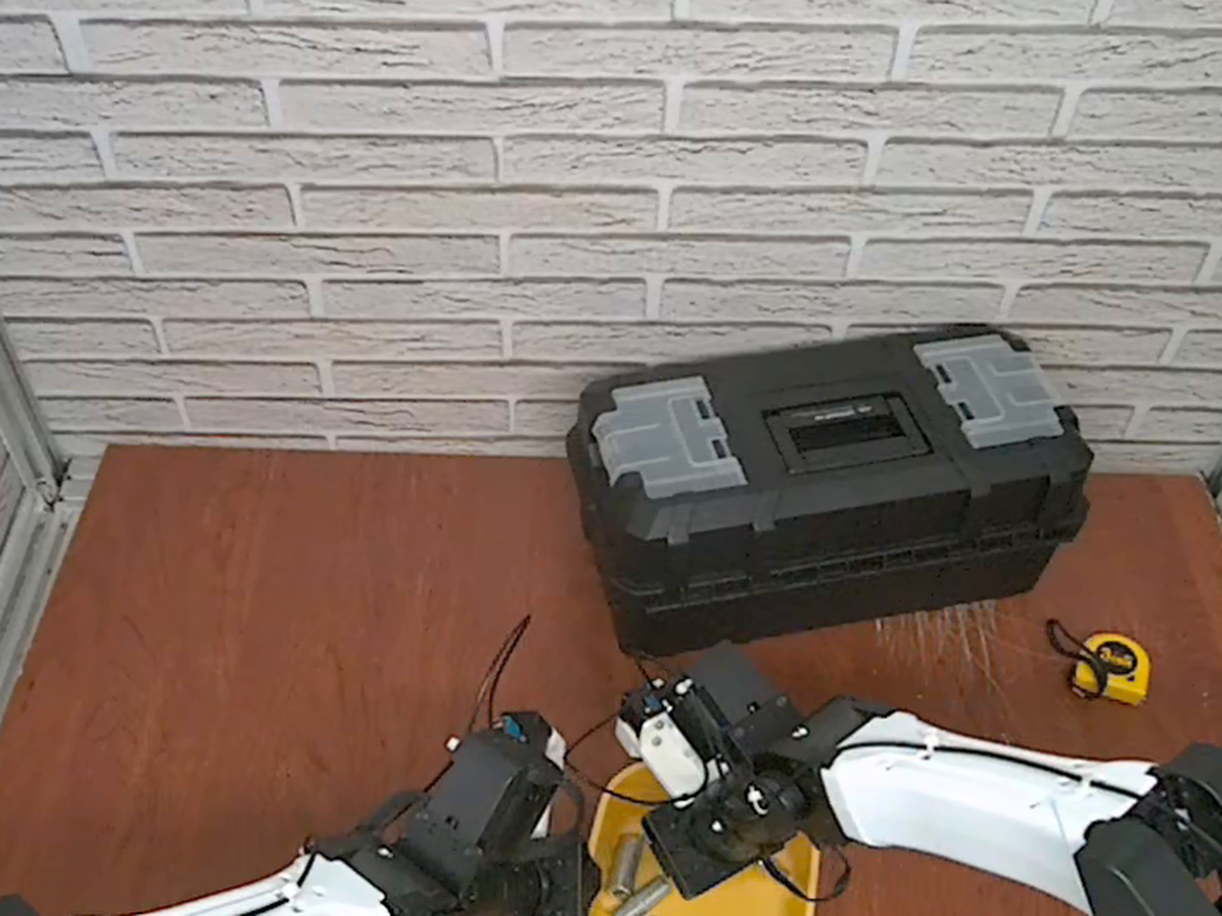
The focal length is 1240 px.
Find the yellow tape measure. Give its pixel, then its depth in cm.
(1109, 665), 106.0 cm
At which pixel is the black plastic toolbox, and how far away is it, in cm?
(753, 502), 97.4 cm
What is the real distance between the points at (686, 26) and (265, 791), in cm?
67.6
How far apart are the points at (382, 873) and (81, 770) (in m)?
0.47
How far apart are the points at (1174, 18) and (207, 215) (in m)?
0.78
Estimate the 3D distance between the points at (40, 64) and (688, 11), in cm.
49.3
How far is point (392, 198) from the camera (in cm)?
104.3
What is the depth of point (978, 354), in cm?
108.5
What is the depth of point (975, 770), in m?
0.62
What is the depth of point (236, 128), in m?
0.99
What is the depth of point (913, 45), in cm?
93.8
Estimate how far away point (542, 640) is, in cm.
110.8
